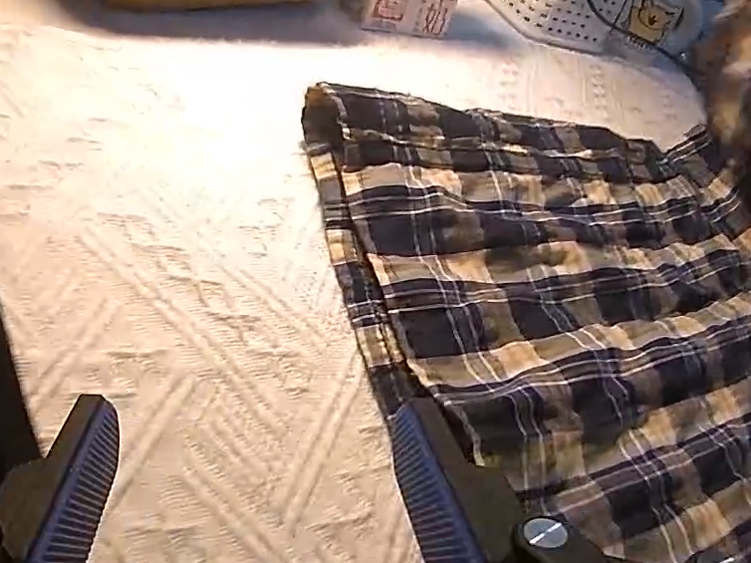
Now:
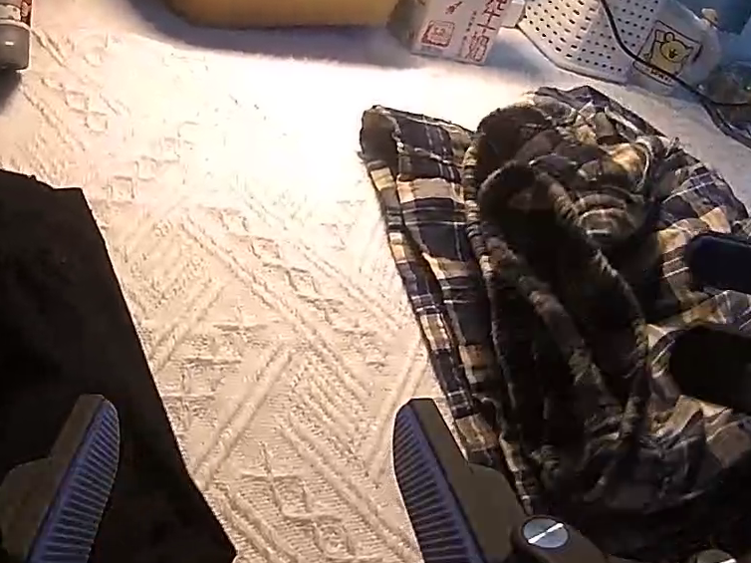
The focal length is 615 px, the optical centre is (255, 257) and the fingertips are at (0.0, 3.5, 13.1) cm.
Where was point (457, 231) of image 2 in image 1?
[414, 222]
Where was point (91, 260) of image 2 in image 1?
out of view
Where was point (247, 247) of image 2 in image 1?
[152, 259]
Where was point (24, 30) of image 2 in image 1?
out of view
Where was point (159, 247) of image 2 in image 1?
[51, 264]
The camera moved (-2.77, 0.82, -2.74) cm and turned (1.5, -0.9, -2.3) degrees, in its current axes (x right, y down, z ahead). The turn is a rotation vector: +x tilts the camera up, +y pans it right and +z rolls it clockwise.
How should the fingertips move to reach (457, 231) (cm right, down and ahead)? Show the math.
Same point in image 1: (414, 222)
Lens distortion: too large to triangulate
Depth ≈ 24.4 cm
Right of the camera ≈ 8.4 cm
Down from the camera ≈ -1.1 cm
From the fingertips = (right, down, depth) − fingertips = (8.4, -1.1, 24.4) − (0.0, 3.5, 13.1) = (8.4, -4.6, 11.3) cm
Between the fingers? no
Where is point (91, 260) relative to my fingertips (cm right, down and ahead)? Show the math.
Same point in image 1: out of view, so can't triangulate
Depth ≈ 19.3 cm
Right of the camera ≈ -5.3 cm
Down from the camera ≈ 0.1 cm
From the fingertips = (right, down, depth) − fingertips = (-5.3, 0.1, 19.3) − (0.0, 3.5, 13.1) = (-5.3, -3.4, 6.2) cm
Between the fingers? no
